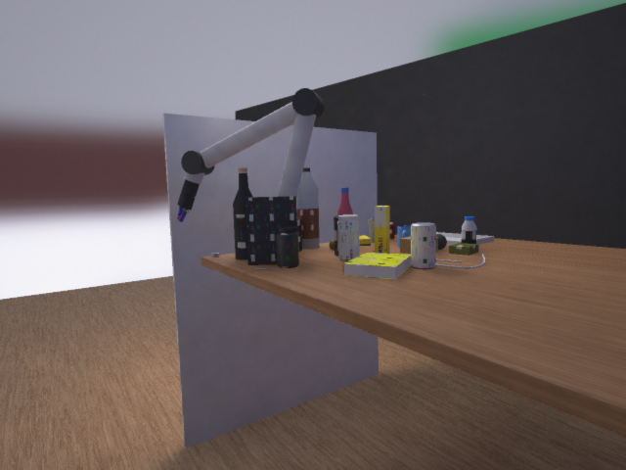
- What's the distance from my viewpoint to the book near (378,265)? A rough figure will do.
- approximately 38 inches
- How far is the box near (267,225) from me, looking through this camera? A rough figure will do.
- approximately 46 inches
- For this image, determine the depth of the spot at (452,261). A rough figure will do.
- approximately 45 inches
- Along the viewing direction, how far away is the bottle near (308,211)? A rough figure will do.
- approximately 58 inches
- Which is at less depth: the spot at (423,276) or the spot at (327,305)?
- the spot at (327,305)
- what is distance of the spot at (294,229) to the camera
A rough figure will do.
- approximately 44 inches
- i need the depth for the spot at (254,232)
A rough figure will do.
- approximately 46 inches
